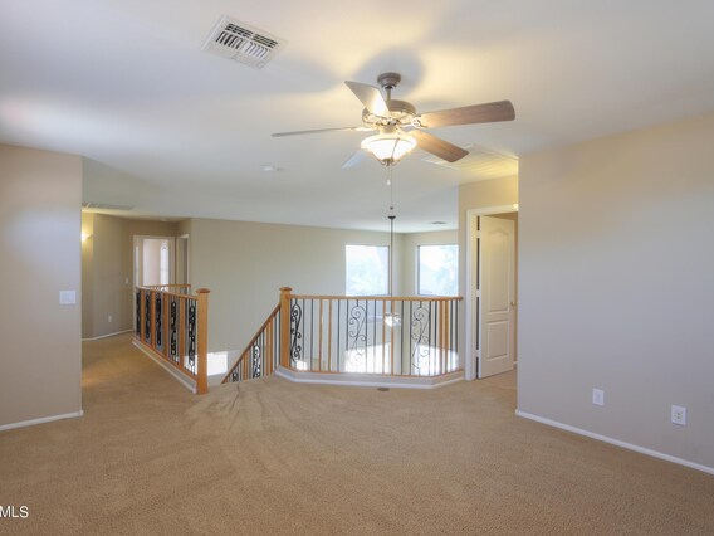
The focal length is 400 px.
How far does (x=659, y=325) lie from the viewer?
9.88ft

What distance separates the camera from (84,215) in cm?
727

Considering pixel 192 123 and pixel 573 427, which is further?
pixel 573 427

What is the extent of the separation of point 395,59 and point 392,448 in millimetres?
2599

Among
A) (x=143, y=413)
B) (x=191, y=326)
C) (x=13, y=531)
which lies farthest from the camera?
(x=191, y=326)

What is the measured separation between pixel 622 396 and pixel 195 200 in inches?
217

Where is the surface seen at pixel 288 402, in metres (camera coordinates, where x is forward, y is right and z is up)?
(4.04, -0.70, -1.35)

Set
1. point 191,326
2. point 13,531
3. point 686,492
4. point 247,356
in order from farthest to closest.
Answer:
1. point 247,356
2. point 191,326
3. point 686,492
4. point 13,531

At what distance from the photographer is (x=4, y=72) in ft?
6.72

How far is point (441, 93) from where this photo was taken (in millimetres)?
2390

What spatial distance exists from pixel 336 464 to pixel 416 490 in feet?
1.91

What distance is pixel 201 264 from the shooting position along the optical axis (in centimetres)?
772

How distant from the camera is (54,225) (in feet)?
11.1

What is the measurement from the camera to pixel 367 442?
3.15m

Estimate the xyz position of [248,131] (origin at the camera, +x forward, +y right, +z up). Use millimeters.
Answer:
(2978, -815, 1015)

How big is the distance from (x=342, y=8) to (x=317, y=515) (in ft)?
8.11

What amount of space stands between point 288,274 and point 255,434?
5.85 meters

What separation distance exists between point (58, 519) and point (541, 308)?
3.75 m

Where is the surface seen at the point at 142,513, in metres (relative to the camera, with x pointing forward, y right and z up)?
(2.18, -1.18, -1.36)

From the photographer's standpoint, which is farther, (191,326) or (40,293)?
(191,326)

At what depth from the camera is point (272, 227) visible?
28.4 feet

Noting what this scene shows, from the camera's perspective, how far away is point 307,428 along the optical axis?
11.1 ft
